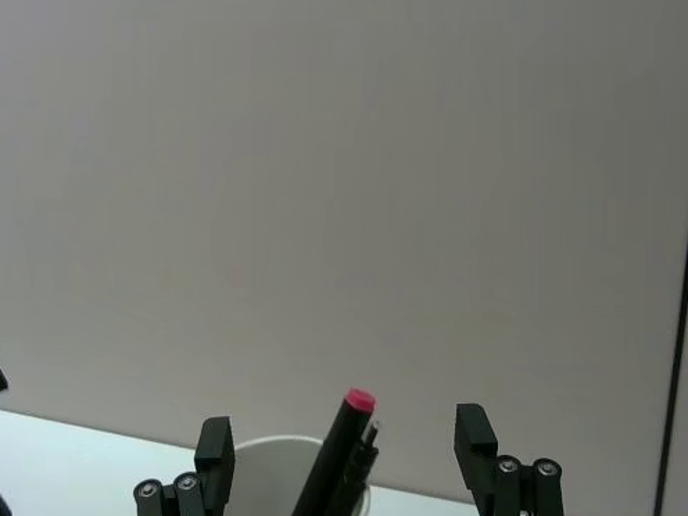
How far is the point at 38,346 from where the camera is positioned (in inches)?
19.65

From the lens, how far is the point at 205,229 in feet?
1.284

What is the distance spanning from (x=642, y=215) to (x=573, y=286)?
0.174 ft

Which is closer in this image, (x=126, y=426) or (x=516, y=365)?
(x=516, y=365)

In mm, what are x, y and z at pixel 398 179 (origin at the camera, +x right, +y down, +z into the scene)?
(33, -47, 330)

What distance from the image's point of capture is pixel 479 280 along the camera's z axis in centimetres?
33.5

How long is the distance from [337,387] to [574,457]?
0.538 ft

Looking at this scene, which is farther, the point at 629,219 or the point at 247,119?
the point at 247,119

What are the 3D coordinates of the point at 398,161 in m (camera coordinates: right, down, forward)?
(0.032, -0.057, 0.326)

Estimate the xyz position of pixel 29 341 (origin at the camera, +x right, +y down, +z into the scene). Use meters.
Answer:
(-0.295, 0.079, 0.501)

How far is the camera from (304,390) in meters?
0.411

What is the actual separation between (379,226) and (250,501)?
176 millimetres

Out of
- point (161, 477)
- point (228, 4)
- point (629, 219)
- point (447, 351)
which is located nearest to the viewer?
point (629, 219)

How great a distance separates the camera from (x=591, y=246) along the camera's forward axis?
0.305 m

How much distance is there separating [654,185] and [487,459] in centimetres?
20.5

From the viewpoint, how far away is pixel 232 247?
0.389 m

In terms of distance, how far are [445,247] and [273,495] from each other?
17.3cm

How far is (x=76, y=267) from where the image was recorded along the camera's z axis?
44.9 centimetres

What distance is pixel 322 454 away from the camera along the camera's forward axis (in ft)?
0.777

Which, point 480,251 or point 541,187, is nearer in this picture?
point 541,187

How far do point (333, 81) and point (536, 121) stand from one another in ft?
0.383

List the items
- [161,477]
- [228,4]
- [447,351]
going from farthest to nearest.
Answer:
[161,477] > [447,351] > [228,4]

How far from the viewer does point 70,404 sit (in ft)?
1.673
